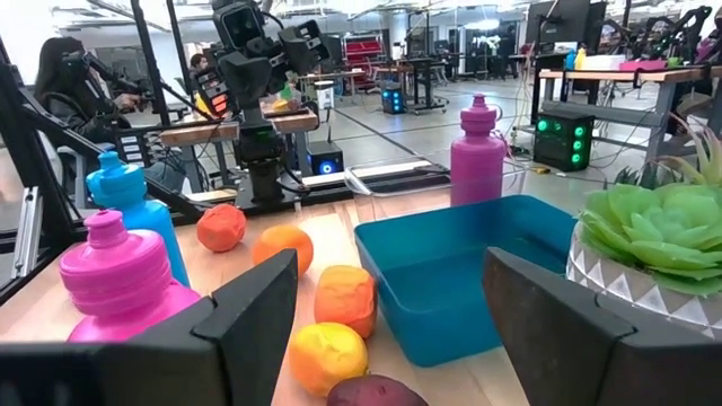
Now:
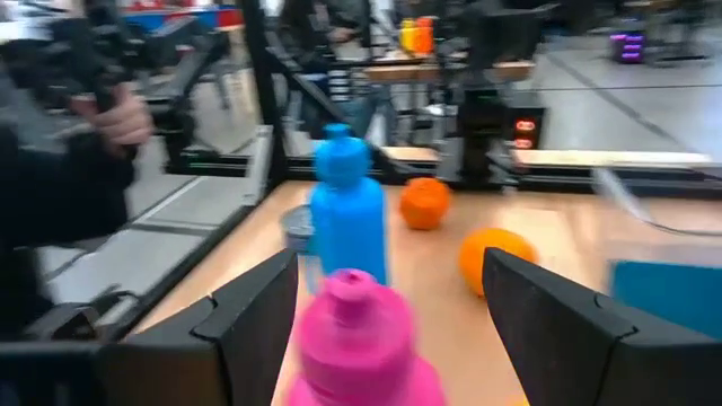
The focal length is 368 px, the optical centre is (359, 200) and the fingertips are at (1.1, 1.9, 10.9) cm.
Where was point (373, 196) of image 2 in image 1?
[156, 213]
